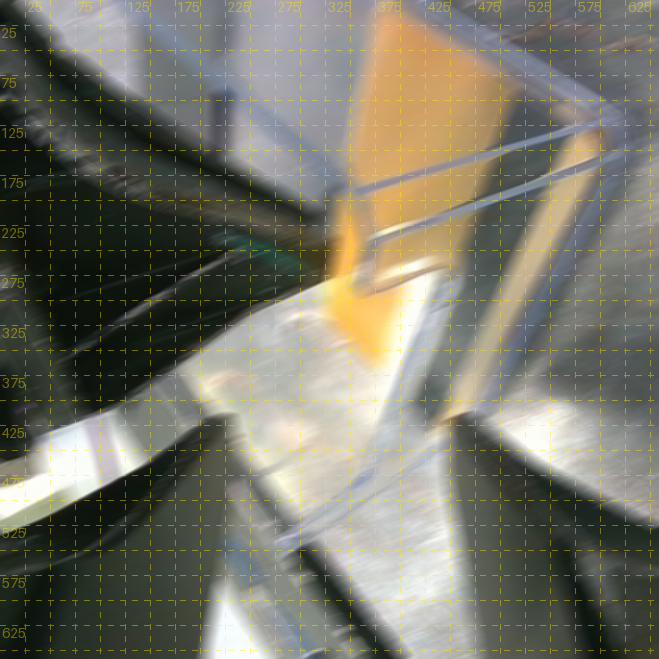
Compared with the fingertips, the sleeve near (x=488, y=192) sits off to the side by 32 millimeters to the right.
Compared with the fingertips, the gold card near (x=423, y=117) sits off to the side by 19 millimeters to the right.
